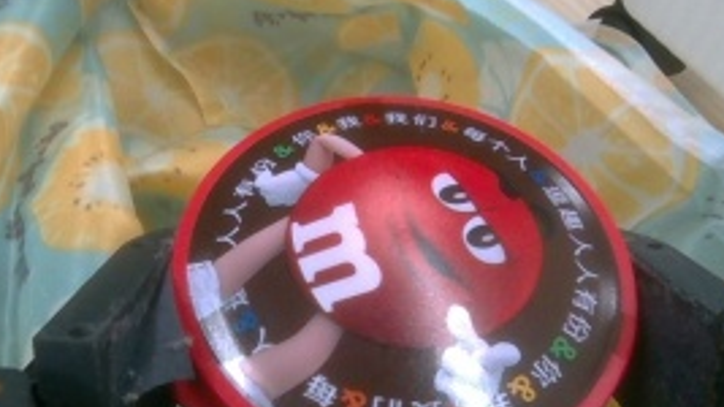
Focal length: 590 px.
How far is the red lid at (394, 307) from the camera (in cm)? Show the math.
Actual size: about 5.5 cm
Endpoints: (180, 307), (633, 307)
Size in pixels = 633 - 180 = 453 px
Depth = focal length * actual size / size in pixels = 590 * 5.5 / 453 = 7.2 cm
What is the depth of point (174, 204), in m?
0.169
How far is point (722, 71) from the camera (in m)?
0.184
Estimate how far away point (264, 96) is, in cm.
22.0
